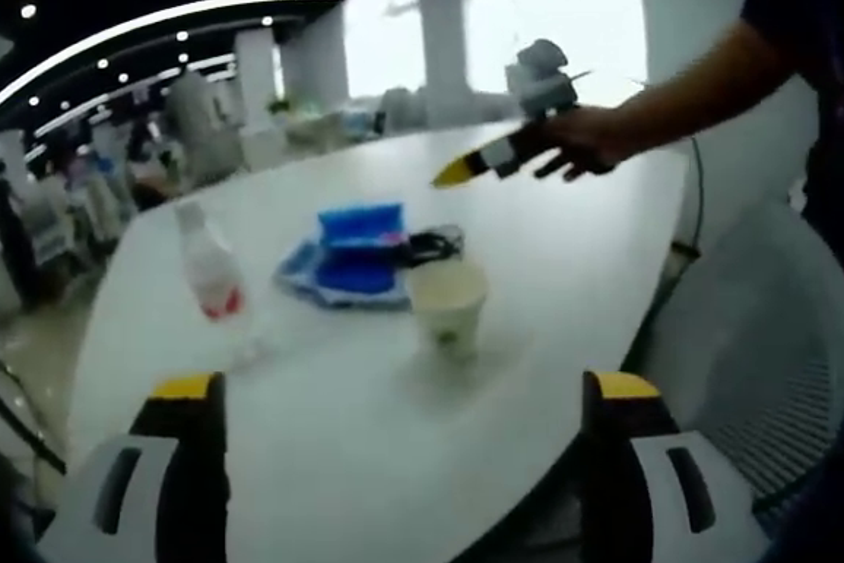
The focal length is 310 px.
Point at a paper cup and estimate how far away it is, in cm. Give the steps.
Location: (447, 290)
Edge pixels: (446, 261), (446, 354)
Size in pixels = 354 - 261 = 93 px
Real size: about 8.8 cm
Depth = focal length * real size / size in pixels = 310 * 8.8 / 93 = 29.3 cm
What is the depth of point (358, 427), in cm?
22.6
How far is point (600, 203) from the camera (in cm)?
58.5
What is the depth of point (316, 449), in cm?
20.6
